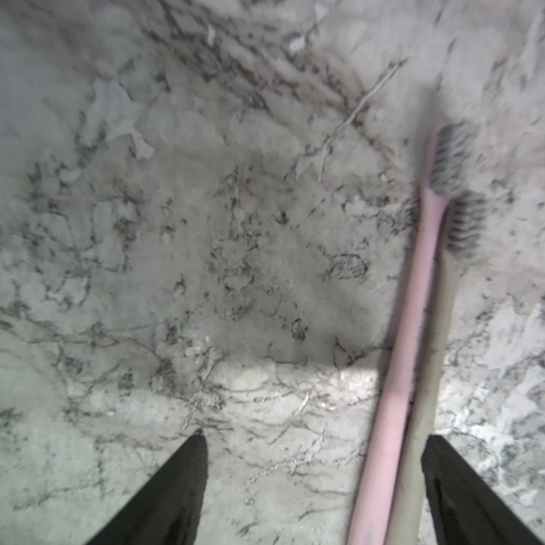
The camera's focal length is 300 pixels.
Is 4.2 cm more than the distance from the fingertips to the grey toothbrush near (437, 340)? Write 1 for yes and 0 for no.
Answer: 0
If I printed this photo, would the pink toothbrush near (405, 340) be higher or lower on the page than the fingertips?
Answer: higher
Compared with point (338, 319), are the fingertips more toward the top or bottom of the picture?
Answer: bottom
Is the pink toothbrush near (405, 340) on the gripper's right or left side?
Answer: right
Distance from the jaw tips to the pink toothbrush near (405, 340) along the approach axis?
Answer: 2.4 cm
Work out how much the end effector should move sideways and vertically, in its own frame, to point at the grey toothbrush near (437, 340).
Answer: right by 4.4 cm, then up by 2.2 cm
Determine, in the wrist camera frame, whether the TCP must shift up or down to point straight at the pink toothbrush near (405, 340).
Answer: up
